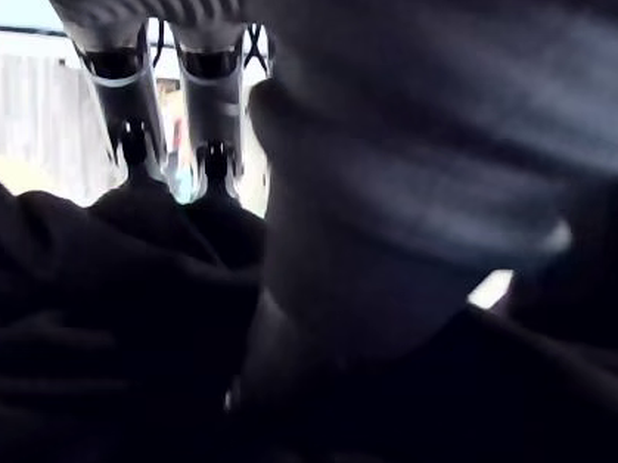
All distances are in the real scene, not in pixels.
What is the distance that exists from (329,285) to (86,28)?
84 mm

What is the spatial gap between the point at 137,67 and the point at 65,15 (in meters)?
0.025

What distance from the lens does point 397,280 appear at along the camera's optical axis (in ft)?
0.209

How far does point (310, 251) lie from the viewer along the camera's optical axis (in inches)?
2.49

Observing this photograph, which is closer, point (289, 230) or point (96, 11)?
point (289, 230)

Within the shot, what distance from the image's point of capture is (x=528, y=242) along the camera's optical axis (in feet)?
0.203

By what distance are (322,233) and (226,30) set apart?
0.061 meters

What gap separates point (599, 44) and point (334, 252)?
39 millimetres

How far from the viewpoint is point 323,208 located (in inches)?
2.38

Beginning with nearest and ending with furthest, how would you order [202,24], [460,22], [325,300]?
1. [460,22]
2. [325,300]
3. [202,24]

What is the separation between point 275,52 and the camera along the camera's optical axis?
0.063 metres

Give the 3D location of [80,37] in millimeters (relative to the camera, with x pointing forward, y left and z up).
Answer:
(107, 56, 47)

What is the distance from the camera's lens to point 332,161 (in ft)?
0.193

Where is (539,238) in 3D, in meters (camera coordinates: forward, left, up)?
(0.062, -0.032, -0.001)

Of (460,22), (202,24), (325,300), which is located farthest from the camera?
(202,24)

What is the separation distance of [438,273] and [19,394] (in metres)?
0.063

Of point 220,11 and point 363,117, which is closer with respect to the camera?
point 363,117

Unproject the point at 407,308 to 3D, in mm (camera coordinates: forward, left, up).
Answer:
(67, -15, -12)

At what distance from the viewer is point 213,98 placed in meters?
0.143

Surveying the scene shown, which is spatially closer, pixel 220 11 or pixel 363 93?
pixel 363 93

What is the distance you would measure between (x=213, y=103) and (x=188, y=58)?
0.060 feet

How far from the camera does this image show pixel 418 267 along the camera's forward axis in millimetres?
62

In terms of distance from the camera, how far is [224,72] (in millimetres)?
136
